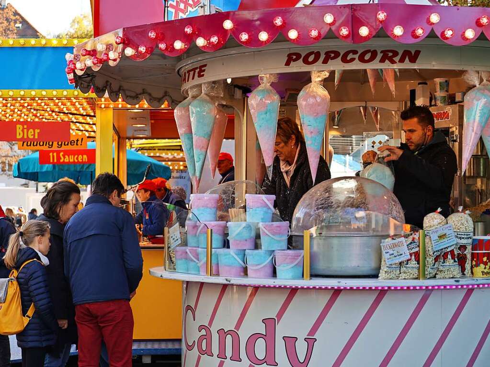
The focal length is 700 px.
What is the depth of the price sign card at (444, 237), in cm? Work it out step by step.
Edge pixels: (438, 226), (446, 251)
Actual span ~ 16.6 cm
Span in the image = sqrt((446 - 438)**2 + (251 - 226)**2) = 26 px
Depth = focal length * actual span / span in the image = 700 * 16.6 / 26 = 446.9 cm
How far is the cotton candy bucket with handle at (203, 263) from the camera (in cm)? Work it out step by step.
Edge pixels: (204, 248), (204, 275)
Actual span ~ 18.7 cm
Span in the image = 275 - 248 = 27 px
Depth = focal length * actual span / span in the image = 700 * 18.7 / 27 = 484.8 cm
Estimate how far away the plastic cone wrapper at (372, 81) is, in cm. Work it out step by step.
Edge pixels: (368, 68), (374, 95)
Actual span ~ 23.0 cm
Span in the image = sqrt((374 - 368)**2 + (95 - 68)**2) = 28 px
Depth = focal length * actual span / span in the image = 700 * 23.0 / 28 = 575.0 cm
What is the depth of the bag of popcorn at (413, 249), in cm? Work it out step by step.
Edge pixels: (411, 232), (408, 279)
Actual span ~ 30.0 cm
Span in the image = sqrt((411 - 408)**2 + (279 - 232)**2) = 47 px
Depth = focal length * actual span / span in the image = 700 * 30.0 / 47 = 446.8 cm
